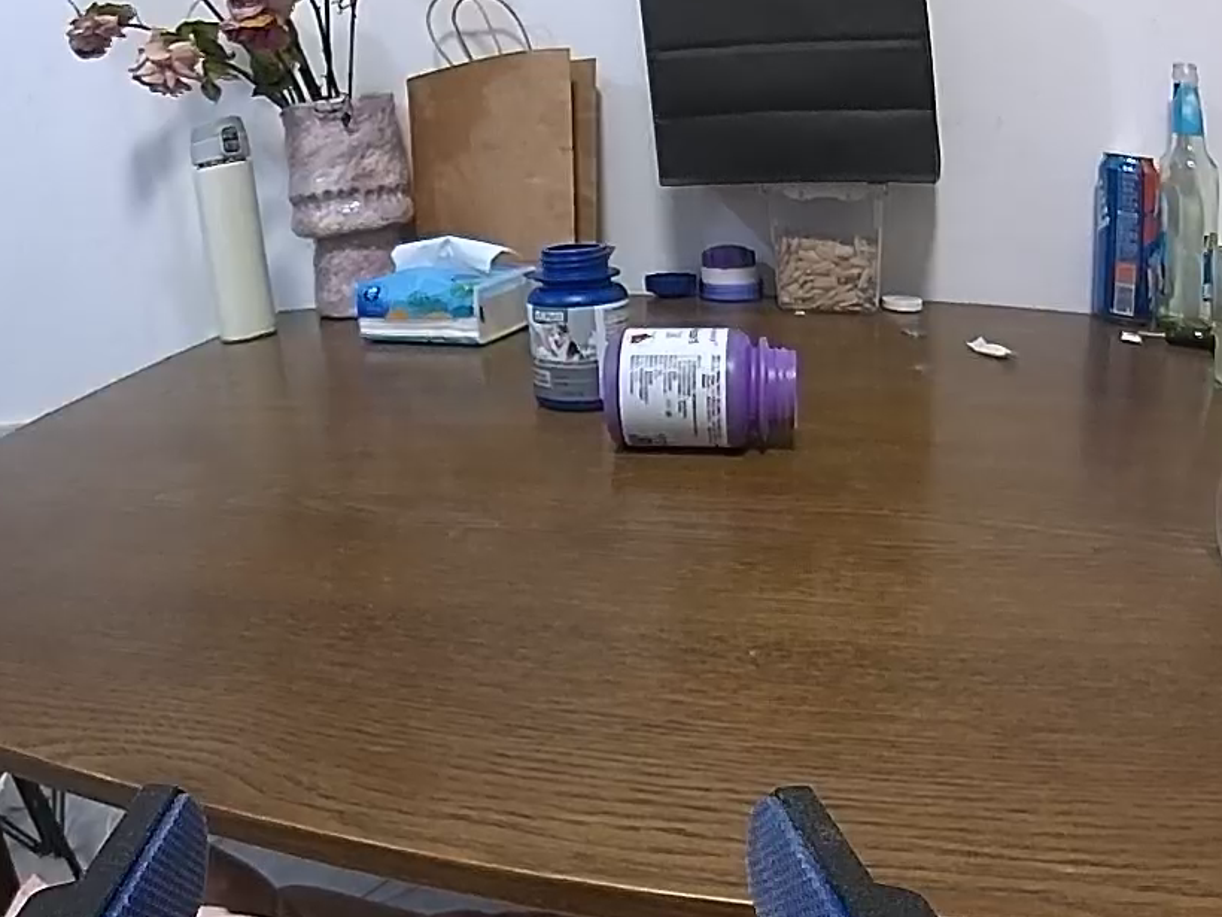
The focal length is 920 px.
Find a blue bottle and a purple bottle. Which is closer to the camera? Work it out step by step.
Blue bottle: pixel (578, 301), depth ≈ 52.9 cm
Purple bottle: pixel (669, 382), depth ≈ 45.3 cm
Depths: 45.3 < 52.9
Closer: purple bottle
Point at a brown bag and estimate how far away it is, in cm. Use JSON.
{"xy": [504, 125], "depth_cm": 83.6}
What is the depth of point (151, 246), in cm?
113.2
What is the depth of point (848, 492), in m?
0.41
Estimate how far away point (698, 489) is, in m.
0.43
